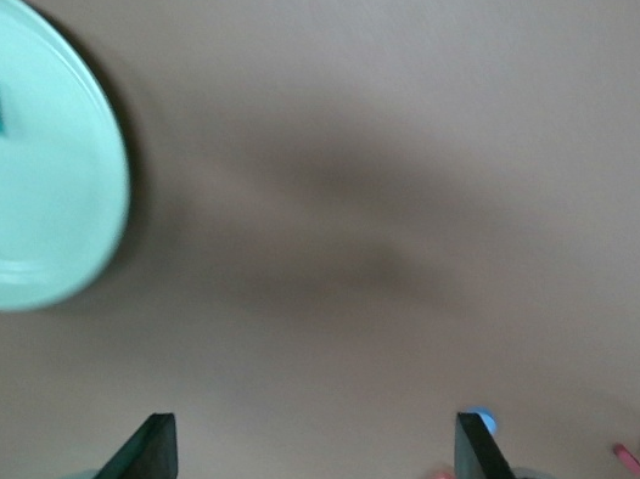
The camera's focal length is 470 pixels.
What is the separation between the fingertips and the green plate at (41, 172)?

I'd put it at 0.25 m.

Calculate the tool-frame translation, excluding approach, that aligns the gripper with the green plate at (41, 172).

Shift 0.18 m left and 0.10 m up.

